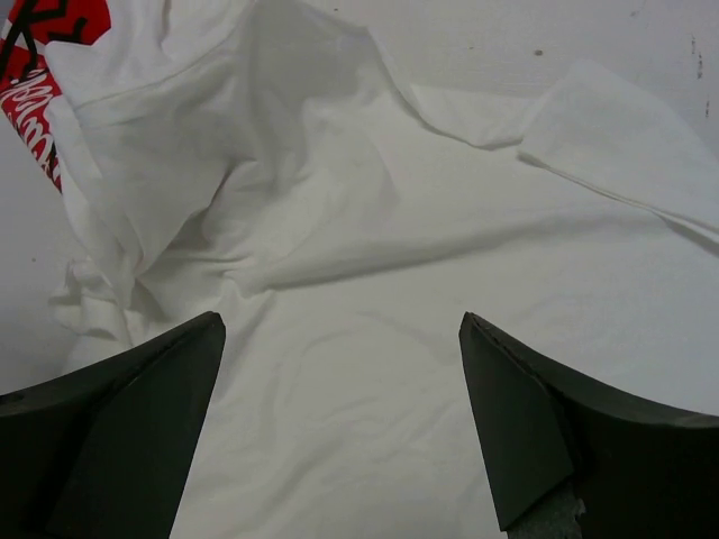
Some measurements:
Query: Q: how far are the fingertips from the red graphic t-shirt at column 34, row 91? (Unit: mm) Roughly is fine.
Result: It measures 393 mm.
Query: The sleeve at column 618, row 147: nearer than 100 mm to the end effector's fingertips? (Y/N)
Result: N
